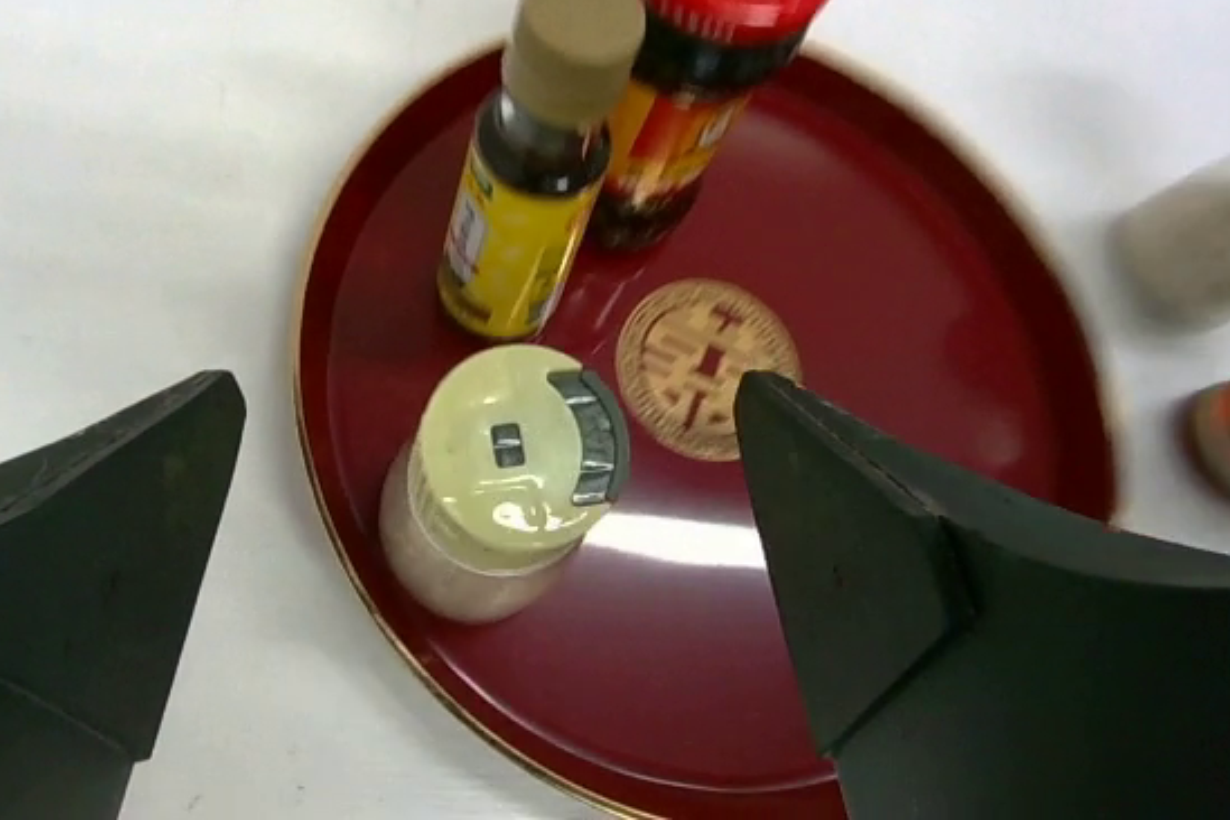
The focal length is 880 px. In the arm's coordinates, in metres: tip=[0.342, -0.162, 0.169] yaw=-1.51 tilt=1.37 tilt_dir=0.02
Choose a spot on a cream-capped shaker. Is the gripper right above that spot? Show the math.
Cream-capped shaker: at (496, 485)
Going straight down, the gripper lands at: (447, 467)
Gap right in the picture ≈ 0.011 m
Gap up in the picture ≈ -0.004 m
Picture right, in the arm's axes = (cos(yaw), sin(yaw)) = (cos(-1.51), sin(-1.51)) = (0.061, -0.998)
Picture up, in the arm's axes = (-sin(yaw), cos(yaw)) = (0.998, 0.061)
Move = gap right * picture right + gap up * picture up = 0.011 * (0.061, -0.998) + (-0.004) * (0.998, 0.061) = (-0.003, -0.011) m
Target = tip + move = (0.342, -0.162) + (-0.003, -0.011) = (0.339, -0.173) m
Length of the move = sqrt((-0.003)^2 + (-0.011)^2) = 0.011 m
Lined up (within 0.02 m)? 0.011 < 0.02, so yes
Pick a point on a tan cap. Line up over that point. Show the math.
Tan cap: at (576, 43)
Going straight down, the gripper lands at: (447, 467)
Gap right in the picture ≈ 0.018 m
Gap up in the picture ≈ 0.079 m
Picture right, in the arm's axes = (cos(yaw), sin(yaw)) = (cos(-1.51), sin(-1.51)) = (0.061, -0.998)
Picture up, in the arm's axes = (-sin(yaw), cos(yaw)) = (0.998, 0.061)
Move = gap right * picture right + gap up * picture up = 0.018 * (0.061, -0.998) + 0.079 * (0.998, 0.061) = (0.080, -0.013) m
Target = tip + move = (0.342, -0.162) + (0.080, -0.013) = (0.422, -0.175) m
Length of the move = sqrt(0.080^2 + (-0.013)^2) = 0.081 m
Already lined up (within 0.02 m)? 0.081 >= 0.02, so no
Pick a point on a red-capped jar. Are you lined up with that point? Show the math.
Red-capped jar: at (720, 14)
Going straight down, the gripper lands at: (447, 467)
Gap right in the picture ≈ 0.062 m
Gap up in the picture ≈ 0.112 m
Picture right, in the arm's axes = (cos(yaw), sin(yaw)) = (cos(-1.51), sin(-1.51)) = (0.061, -0.998)
Picture up, in the arm's axes = (-sin(yaw), cos(yaw)) = (0.998, 0.061)
Move = gap right * picture right + gap up * picture up = 0.062 * (0.061, -0.998) + 0.112 * (0.998, 0.061) = (0.116, -0.055) m
Target = tip + move = (0.342, -0.162) + (0.116, -0.055) = (0.458, -0.217) m
Length of the move = sqrt(0.116^2 + (-0.055)^2) = 0.128 m
Lined up (within 0.02 m)? 0.128 >= 0.02, so no
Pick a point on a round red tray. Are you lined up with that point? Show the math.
Round red tray: at (888, 328)
Going straight down, the gripper lands at: (447, 467)
Gap right in the picture ≈ 0.188 m
Gap up in the picture ≈ 0.096 m
Picture right, in the arm's axes = (cos(yaw), sin(yaw)) = (cos(-1.51), sin(-1.51)) = (0.061, -0.998)
Picture up, in the arm's axes = (-sin(yaw), cos(yaw)) = (0.998, 0.061)
Move = gap right * picture right + gap up * picture up = 0.188 * (0.061, -0.998) + 0.096 * (0.998, 0.061) = (0.107, -0.182) m
Target = tip + move = (0.342, -0.162) + (0.107, -0.182) = (0.449, -0.344) m
Length of the move = sqrt(0.107^2 + (-0.182)^2) = 0.211 m
Lined up (within 0.02 m)? 0.211 >= 0.02, so no
